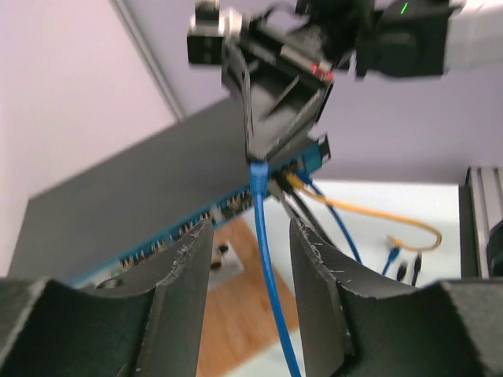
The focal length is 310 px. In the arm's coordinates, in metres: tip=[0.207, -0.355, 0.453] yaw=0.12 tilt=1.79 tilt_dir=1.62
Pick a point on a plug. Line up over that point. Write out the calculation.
Plug: at (257, 174)
Where the gripper would land: (307, 345)
Offset right in the image ~ -0.002 m
Offset up in the image ~ 0.075 m
Image right, in the arm's axes = (cos(yaw), sin(yaw)) = (cos(0.12), sin(0.12)) = (0.993, 0.120)
Image up, in the arm's axes = (-sin(yaw), cos(yaw)) = (-0.120, 0.993)
Move = offset right * image right + offset up * image up = -0.002 * (0.993, 0.120) + 0.075 * (-0.120, 0.993) = (-0.011, 0.074) m
Target = tip + move = (0.207, -0.355) + (-0.011, 0.074) = (0.196, -0.281) m
Distance to move = sqrt((-0.011)**2 + 0.074**2) = 0.075 m
Lined up to begin with (within 0.02 m)? 0.075 >= 0.02, so no
